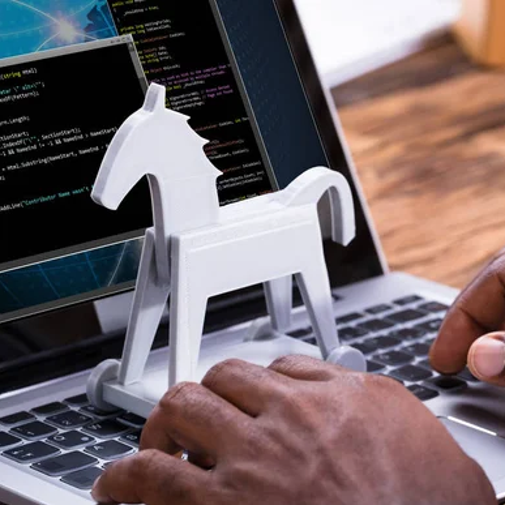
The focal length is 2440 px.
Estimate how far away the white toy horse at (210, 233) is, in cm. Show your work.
Opposite edges: (150, 85), (150, 412)
True size ≈ 15.6 cm
Size in pixels = 412 - 85 = 327 px
Depth = focal length × true size / size in pixels = 2440 × 15.6 / 327 = 116.4 cm
